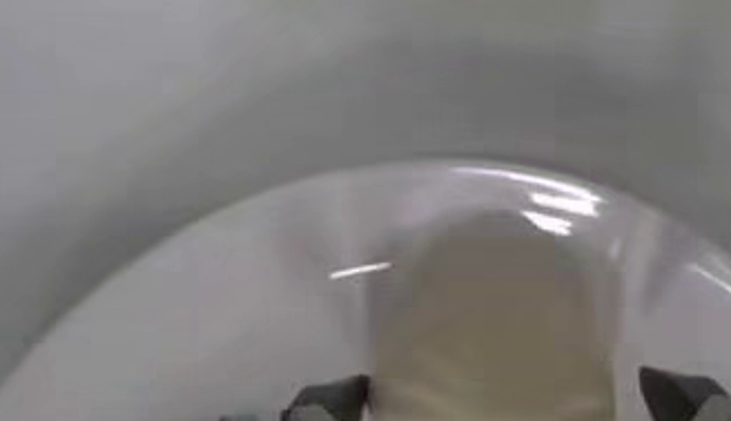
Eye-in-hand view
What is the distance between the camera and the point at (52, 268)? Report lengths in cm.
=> 25.7 cm.
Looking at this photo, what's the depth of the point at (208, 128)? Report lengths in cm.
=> 26.1 cm.
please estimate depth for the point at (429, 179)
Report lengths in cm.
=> 23.3 cm.
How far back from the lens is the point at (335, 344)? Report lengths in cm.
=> 24.3 cm.
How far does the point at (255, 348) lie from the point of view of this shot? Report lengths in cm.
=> 24.1 cm.
